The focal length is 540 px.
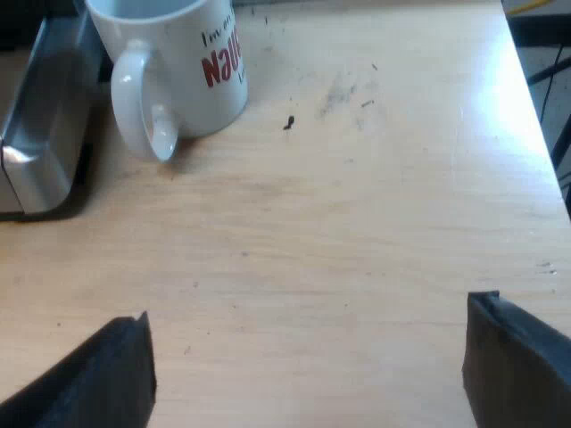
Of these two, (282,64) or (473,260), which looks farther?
(282,64)

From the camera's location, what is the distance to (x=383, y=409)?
0.868ft

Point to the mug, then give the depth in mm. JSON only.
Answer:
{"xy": [178, 62], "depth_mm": 316}

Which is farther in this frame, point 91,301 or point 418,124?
point 418,124

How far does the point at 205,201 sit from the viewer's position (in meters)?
0.342

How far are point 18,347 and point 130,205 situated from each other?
0.103 meters

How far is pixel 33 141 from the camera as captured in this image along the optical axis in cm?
30.5

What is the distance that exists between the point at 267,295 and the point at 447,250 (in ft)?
0.345

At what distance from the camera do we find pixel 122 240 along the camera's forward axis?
33.2cm

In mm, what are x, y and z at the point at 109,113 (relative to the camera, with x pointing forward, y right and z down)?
(392, -131, -79)

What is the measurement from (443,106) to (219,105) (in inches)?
5.91

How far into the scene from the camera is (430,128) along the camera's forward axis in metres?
0.360

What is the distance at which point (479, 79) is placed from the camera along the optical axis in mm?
380

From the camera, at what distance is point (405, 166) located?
34.5 centimetres

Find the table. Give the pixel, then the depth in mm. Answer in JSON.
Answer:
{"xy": [339, 223], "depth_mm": 326}

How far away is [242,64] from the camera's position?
364 mm

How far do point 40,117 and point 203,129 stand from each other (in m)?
0.099

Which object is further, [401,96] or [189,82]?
[401,96]

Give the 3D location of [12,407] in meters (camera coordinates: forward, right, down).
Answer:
(0.072, -0.037, 0.024)
